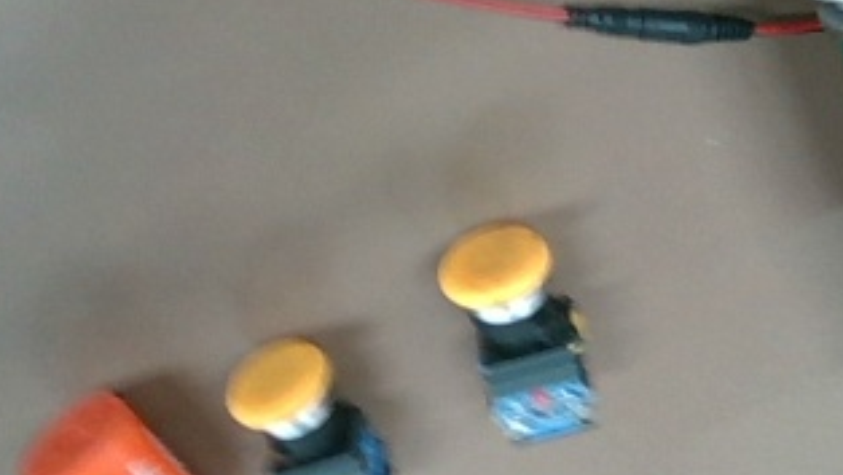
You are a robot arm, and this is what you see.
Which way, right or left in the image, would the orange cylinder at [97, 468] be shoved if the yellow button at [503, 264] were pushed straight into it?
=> Left.
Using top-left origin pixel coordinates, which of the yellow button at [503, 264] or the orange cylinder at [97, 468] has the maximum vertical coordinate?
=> The orange cylinder.
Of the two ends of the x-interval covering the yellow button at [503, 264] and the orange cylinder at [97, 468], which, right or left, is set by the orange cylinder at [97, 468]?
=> Left.
